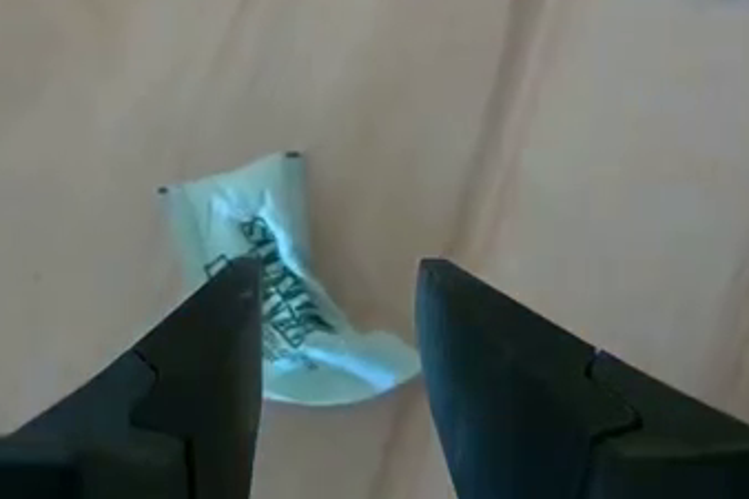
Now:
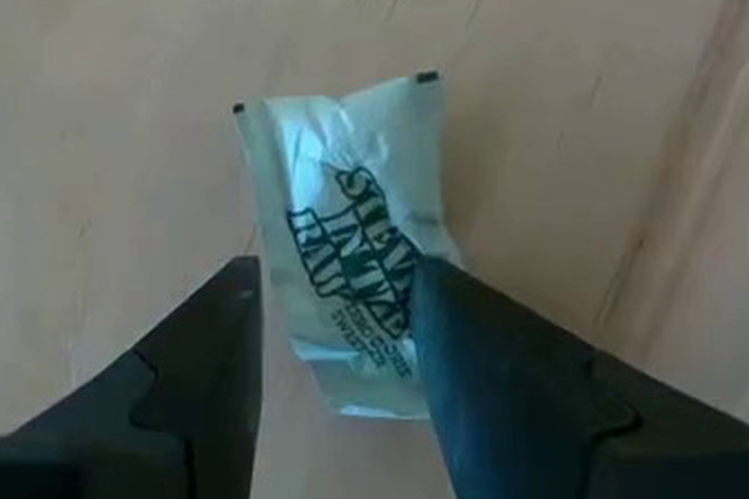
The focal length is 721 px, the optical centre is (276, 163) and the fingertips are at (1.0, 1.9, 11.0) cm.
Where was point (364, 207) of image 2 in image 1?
[263, 249]
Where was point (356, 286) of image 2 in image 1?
[265, 308]
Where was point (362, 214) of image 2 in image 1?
[262, 254]
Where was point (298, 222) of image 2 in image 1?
[204, 270]
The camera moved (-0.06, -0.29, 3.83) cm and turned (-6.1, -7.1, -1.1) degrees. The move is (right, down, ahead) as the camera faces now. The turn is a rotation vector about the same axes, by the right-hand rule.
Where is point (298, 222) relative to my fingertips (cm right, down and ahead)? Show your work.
In image 1: (204, 270)
Lens distortion: small
Without the rotation = (204, 270) rotated by (6.1, 7.1, 1.1) degrees = (293, 192)
Shift in y = 192 - 222 = -30 px
Pixels from centre = 192 - 163 = 29 px
Depth = (focal length * move down - pixels from centre * move ahead) / shift = (721 * (-0.29) - 29 * 3.83) / (-30) = (-209.09 - 111.07) / (-30) = -320.16 / (-30) = 10.7 cm
Right of the camera = (x - centre x) * depth / focal length = (298 - 276) * 10.7 / 721 = 0.3 cm
Down from the camera = (y - centre y) * depth / focal length = (222 - 163) * 10.7 / 721 = 0.9 cm
Offset = (right, down, depth) - fingertips = (0.3, 0.9, 10.7) - (1.0, 1.9, 11.0) = (-0.7, -1.0, -0.3) cm
Would closing now pinch that exact spot? maybe
